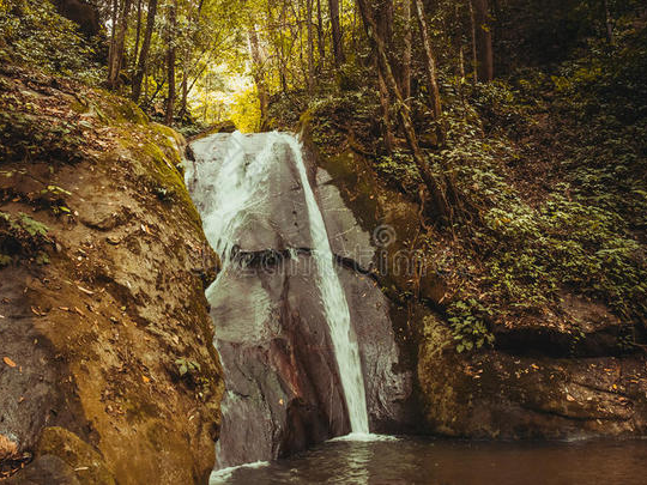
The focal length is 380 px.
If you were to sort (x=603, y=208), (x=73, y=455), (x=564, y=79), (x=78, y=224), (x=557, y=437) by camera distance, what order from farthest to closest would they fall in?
1. (x=564, y=79)
2. (x=603, y=208)
3. (x=557, y=437)
4. (x=78, y=224)
5. (x=73, y=455)

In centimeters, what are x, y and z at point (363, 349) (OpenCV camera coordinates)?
(72, 192, 680)

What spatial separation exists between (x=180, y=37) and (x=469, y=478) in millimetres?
13396

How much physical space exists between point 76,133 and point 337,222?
4.95m

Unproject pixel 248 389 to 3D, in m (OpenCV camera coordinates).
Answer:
(-1.07, 2.09, 5.35)

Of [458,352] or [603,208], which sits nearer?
[458,352]

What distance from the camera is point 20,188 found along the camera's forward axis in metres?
4.29

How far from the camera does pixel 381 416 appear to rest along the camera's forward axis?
20.4 ft

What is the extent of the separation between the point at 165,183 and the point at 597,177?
30.2 ft

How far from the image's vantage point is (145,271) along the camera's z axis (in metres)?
4.72

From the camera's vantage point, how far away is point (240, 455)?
485 centimetres

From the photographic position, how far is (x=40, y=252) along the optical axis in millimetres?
3767

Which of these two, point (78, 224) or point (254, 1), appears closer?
point (78, 224)

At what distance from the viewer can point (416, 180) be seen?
27.9ft

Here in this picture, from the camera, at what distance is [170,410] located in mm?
3679

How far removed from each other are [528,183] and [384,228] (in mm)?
4205

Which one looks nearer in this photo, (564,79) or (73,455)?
(73,455)

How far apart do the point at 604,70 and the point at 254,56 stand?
15121mm

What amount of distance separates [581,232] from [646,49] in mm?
6426

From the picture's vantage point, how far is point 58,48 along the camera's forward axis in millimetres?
10093

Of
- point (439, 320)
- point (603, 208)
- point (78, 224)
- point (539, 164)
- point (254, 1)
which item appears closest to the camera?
point (78, 224)

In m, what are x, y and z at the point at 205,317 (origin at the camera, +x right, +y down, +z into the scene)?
(-1.69, 1.08, 5.37)

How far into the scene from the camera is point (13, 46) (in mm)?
8748
